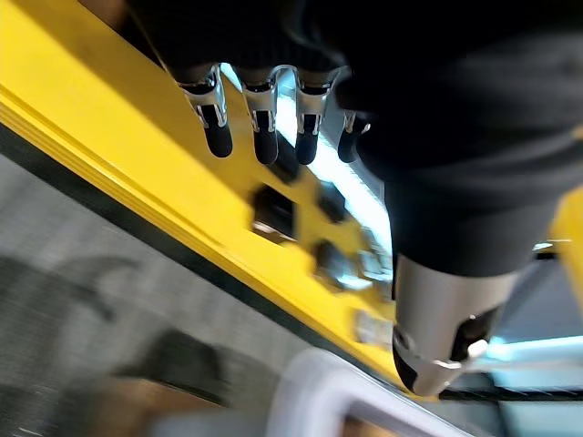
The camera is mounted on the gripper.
dist the point at (364, 320) to the point at (229, 308)?
Options: 161 millimeters | 352 millimeters | 74 millimeters
-> 352 millimeters
dist the point at (53, 421) to the point at (247, 206)?
Options: 866 millimeters | 611 millimeters | 431 millimeters
-> 431 millimeters
dist the point at (308, 412) to the point at (414, 318)?
Options: 80 millimeters | 113 millimeters | 159 millimeters | 57 millimeters
-> 113 millimeters
In this image, which is closer: the point at (364, 320) or the point at (308, 412)?
Options: the point at (308, 412) | the point at (364, 320)
-> the point at (308, 412)
For my depth test, please say which of the point at (229, 308) and the point at (53, 421) is the farther object.
Options: the point at (53, 421) | the point at (229, 308)
-> the point at (229, 308)
Can you tell me which is farther away, the point at (414, 318) or the point at (247, 206)?
Options: the point at (247, 206) | the point at (414, 318)
-> the point at (247, 206)
Is the camera more than 40 millimeters away from the point at (408, 326)?
Options: Yes | No
-> Yes
